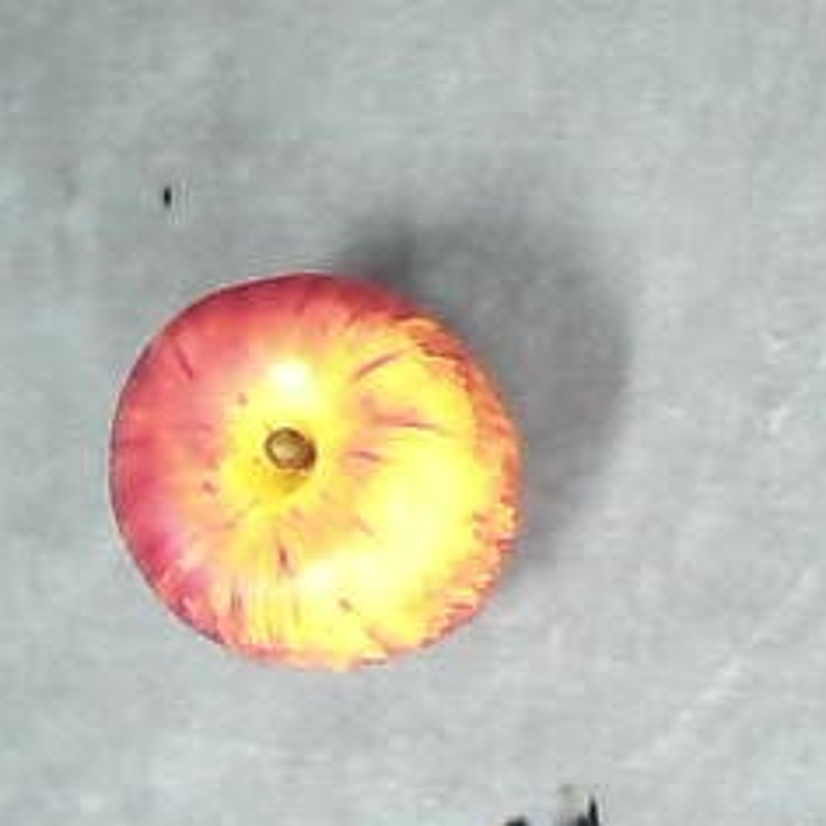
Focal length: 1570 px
[INFO] width of the apple at (313, 453) in scene (inches): 3
[INFO] camera range to the apple at (313, 453) (inches): 11
